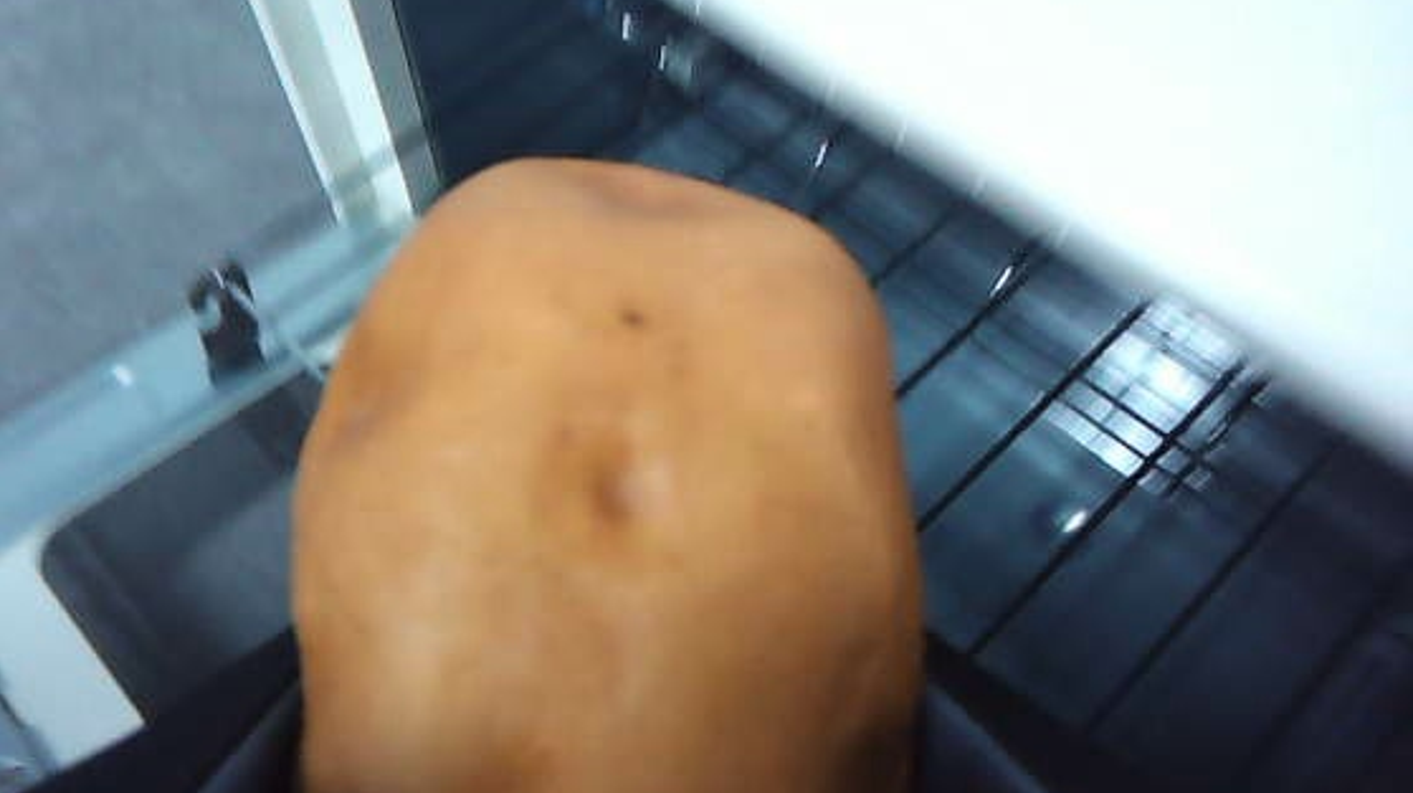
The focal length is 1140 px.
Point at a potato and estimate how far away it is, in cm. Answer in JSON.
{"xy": [603, 591], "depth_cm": 8.3}
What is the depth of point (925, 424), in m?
0.31
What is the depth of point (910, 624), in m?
0.10
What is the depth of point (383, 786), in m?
0.08
